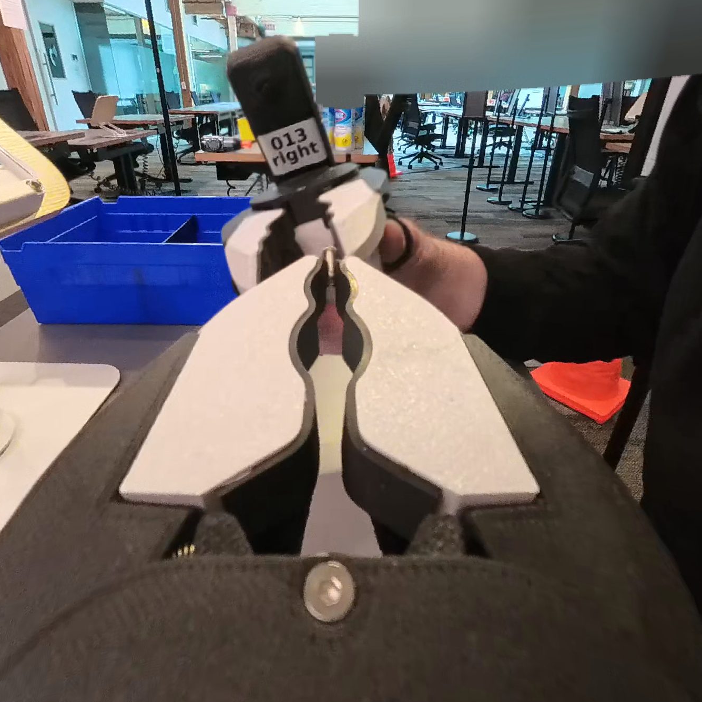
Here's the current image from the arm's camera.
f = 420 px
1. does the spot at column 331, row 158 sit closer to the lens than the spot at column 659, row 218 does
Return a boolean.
True
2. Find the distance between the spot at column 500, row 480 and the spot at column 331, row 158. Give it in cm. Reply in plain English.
Straight line: 25.7 cm.
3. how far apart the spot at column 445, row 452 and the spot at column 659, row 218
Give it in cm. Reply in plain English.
roughly 37.0 cm
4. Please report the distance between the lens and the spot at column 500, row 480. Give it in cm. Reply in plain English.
The camera is 6.9 cm from the spot at column 500, row 480.
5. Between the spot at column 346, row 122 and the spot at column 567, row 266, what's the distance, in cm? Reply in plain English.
I'd say 156.2 cm.
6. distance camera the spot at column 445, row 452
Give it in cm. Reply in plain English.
It's about 7.2 cm away.
